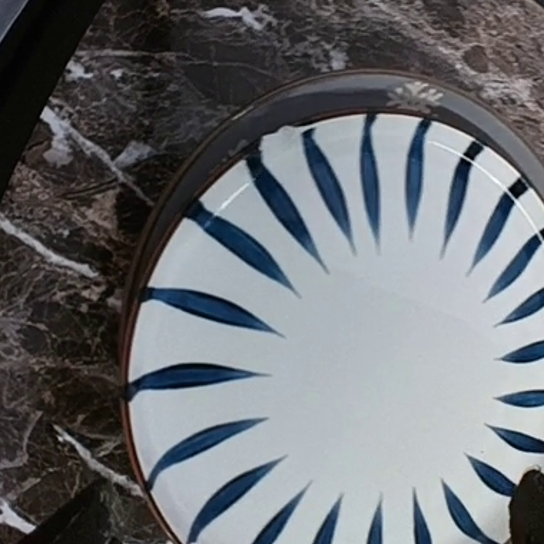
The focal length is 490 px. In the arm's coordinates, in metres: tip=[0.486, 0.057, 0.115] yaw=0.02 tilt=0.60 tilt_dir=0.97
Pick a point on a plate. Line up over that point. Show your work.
Plate: at (355, 332)
Spot straight below the gripper: (239, 419)
Error right in the picture: about 0.046 m
Error up in the picture: about 0.027 m
Picture right, in the arm's axes = (cos(yaw), sin(yaw)) = (cos(0.02), sin(0.02)) = (1.000, 0.020)
Picture up, in the arm's axes = (-sin(yaw), cos(yaw)) = (-0.020, 1.000)
Move = error right * picture right + error up * picture up = 0.046 * (1.000, 0.020) + 0.027 * (-0.020, 1.000) = (0.045, 0.028) m
Goal = tip + move = (0.486, 0.057) + (0.045, 0.028) = (0.531, 0.085) m
Distance to move = sqrt(0.045^2 + 0.028^2) = 0.053 m
Lined up already (within 0.02 m)? 0.053 >= 0.02, so no
